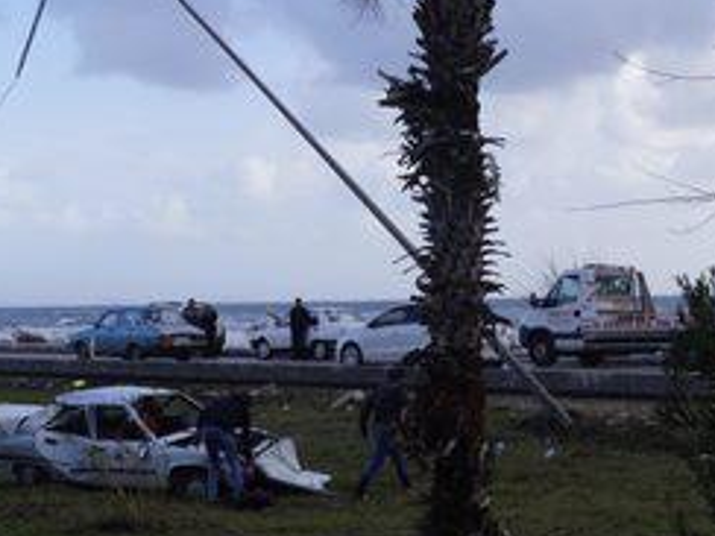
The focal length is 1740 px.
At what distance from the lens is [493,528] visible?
1370 centimetres

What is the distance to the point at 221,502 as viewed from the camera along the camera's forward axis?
19.8 m

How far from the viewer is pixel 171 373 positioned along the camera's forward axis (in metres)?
37.0

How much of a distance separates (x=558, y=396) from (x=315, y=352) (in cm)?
1579

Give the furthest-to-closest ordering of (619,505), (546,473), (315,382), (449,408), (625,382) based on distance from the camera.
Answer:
1. (315,382)
2. (625,382)
3. (546,473)
4. (619,505)
5. (449,408)

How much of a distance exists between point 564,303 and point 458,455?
22958 millimetres

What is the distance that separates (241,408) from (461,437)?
6.79m

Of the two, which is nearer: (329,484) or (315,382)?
(329,484)

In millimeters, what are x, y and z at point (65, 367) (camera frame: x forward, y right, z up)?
(40362, -6645, -2263)

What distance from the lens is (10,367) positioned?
42.0 meters

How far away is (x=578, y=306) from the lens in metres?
35.9

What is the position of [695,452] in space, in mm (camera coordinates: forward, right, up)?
(11571, 2259, -1232)

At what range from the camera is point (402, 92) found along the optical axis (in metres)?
13.6

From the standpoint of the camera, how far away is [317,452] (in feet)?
82.9

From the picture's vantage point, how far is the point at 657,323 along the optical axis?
119ft

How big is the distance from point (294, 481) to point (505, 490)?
2448 mm

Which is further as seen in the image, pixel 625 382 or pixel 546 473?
pixel 625 382

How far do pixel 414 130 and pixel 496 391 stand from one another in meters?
17.9

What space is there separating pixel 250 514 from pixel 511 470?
433 cm

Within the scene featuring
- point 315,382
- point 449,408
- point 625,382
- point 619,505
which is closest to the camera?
point 449,408

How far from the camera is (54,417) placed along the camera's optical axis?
2225cm

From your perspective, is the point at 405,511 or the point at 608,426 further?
the point at 608,426

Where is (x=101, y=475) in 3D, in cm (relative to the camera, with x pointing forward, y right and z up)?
(2145, -310, -252)
